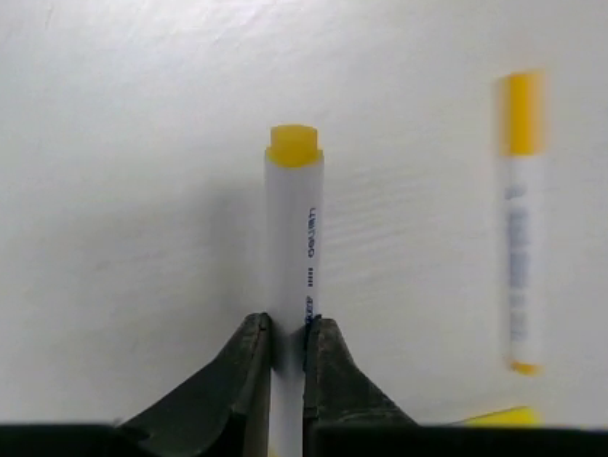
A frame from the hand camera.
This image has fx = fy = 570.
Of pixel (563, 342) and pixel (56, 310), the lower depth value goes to pixel (56, 310).
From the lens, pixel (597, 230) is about 24.0cm away.
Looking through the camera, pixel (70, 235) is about 20.7cm away.
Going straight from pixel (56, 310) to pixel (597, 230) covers 22.0cm.
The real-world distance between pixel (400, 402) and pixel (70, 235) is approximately 14.9cm.
